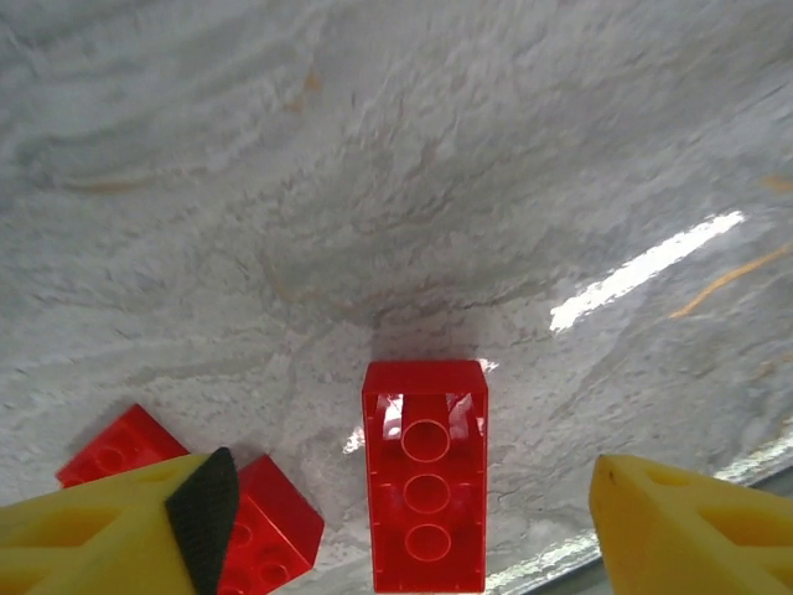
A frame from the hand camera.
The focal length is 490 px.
Prompt: Would pushing the long red plastic brick at (133,443) to the right, as seen from the camera, move it toward the red lego at (425,408)?
Response: Yes.

Prompt: Which is nearer the right edge of the frame, the long red plastic brick at (133,443) or the red lego at (425,408)?
Response: The red lego.

